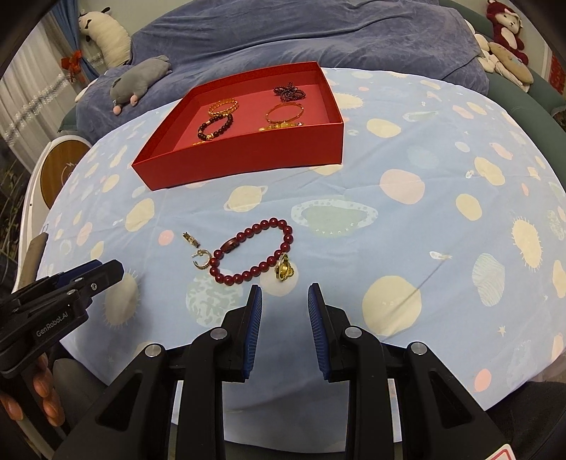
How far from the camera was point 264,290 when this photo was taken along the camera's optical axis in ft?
0.528

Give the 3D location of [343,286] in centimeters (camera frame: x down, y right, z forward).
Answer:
(3.5, 4.3, 15.2)

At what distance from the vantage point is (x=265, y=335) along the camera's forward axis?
0.143 meters

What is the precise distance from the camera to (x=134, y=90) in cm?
72.8

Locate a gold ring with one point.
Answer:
[283, 269]

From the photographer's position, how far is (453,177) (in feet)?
0.592

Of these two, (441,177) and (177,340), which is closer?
(177,340)

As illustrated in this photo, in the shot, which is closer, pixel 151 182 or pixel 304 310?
pixel 304 310

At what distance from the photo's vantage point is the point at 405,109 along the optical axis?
256 millimetres

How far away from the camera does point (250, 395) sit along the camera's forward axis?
0.122m

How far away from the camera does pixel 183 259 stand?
0.615 feet

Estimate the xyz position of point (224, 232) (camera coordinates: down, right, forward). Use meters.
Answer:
(-0.005, -0.054, 0.194)

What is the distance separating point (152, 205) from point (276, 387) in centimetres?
24.0

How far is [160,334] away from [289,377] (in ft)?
0.372

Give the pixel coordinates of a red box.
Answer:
(247, 159)

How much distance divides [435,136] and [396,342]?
0.259m

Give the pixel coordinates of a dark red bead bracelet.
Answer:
(255,249)

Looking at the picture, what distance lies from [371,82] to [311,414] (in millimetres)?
488

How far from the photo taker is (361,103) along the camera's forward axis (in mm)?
275

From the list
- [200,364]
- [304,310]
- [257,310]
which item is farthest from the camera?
[304,310]
